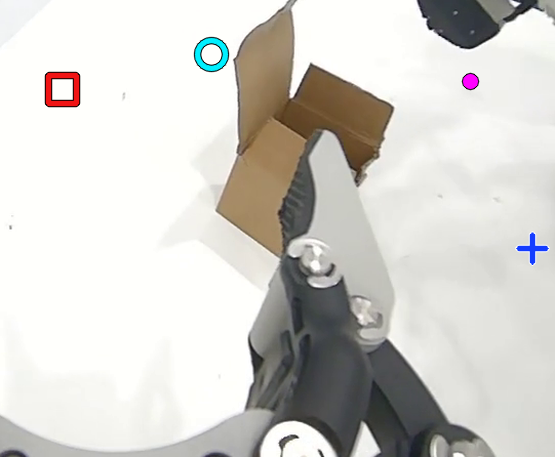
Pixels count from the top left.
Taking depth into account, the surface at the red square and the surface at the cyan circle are 173 mm apart.
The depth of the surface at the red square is 442 mm.
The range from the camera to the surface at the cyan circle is 528 mm.
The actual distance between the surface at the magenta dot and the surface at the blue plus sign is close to 210 mm.
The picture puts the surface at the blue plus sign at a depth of 512 mm.
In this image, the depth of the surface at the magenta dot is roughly 619 mm.
